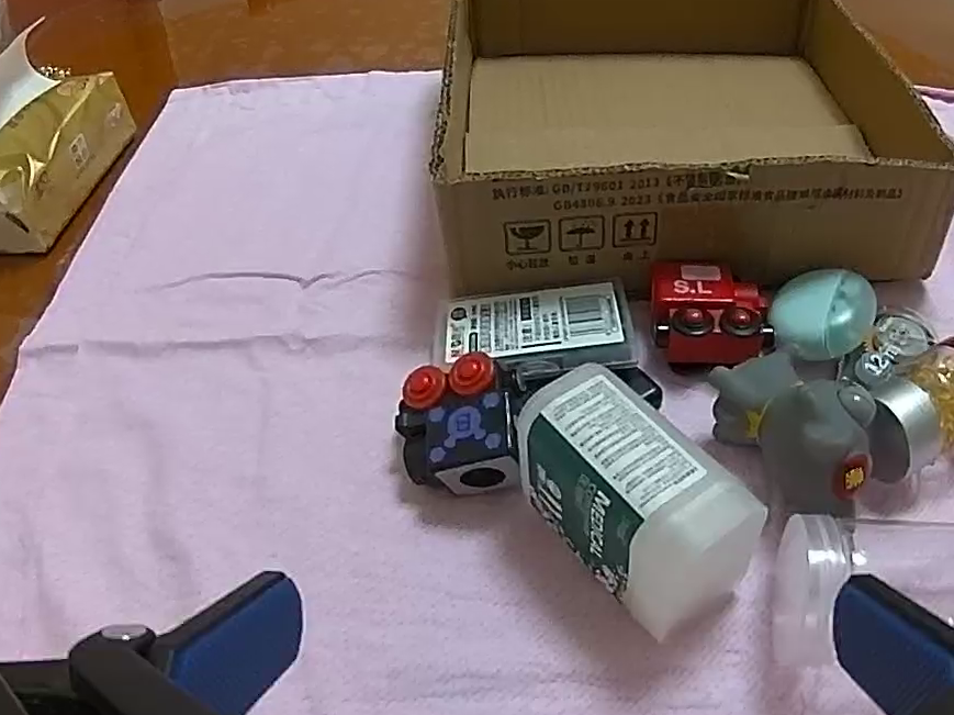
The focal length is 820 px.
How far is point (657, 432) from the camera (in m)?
0.264
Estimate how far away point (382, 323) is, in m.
0.380
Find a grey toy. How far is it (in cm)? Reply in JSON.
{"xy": [807, 428], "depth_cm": 27.9}
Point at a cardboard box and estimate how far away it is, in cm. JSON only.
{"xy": [44, 162], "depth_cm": 40.8}
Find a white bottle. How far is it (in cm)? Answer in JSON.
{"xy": [661, 523], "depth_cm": 24.2}
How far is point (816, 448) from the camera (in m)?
0.278
